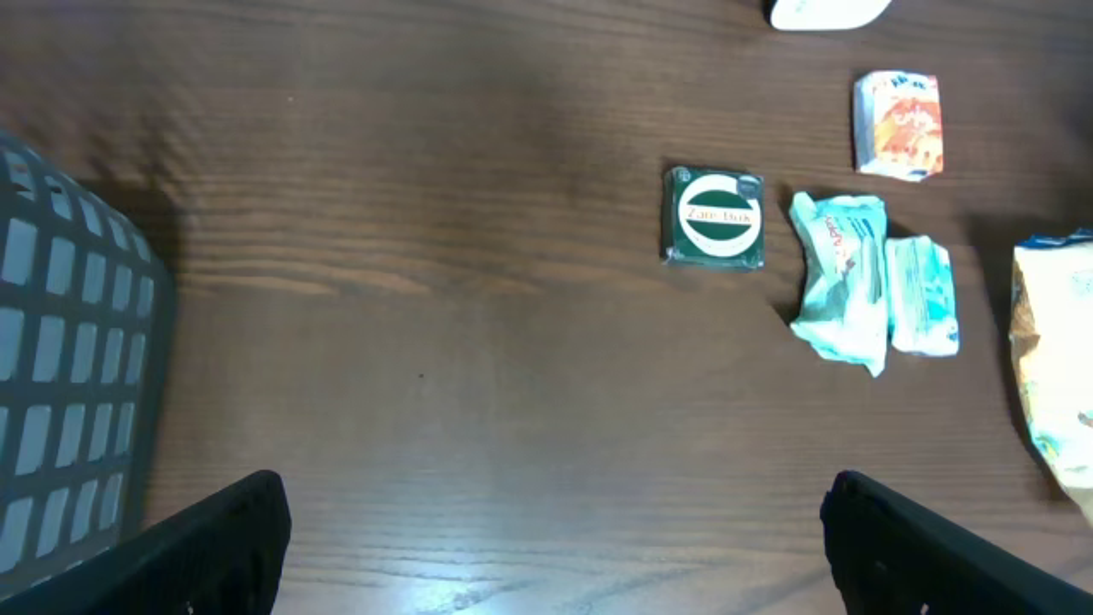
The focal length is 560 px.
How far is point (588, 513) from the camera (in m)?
0.35
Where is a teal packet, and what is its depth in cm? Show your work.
Location: (841, 224)
Edge pixels: (839, 197), (839, 359)
Apparent size = 359 - 197 = 162 px
Physical size ≈ 11.1 cm
Distance = focal length · physical size / apparent size = 560 · 11.1 / 162 = 38.4 cm
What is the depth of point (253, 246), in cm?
35.6
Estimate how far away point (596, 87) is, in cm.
39.8
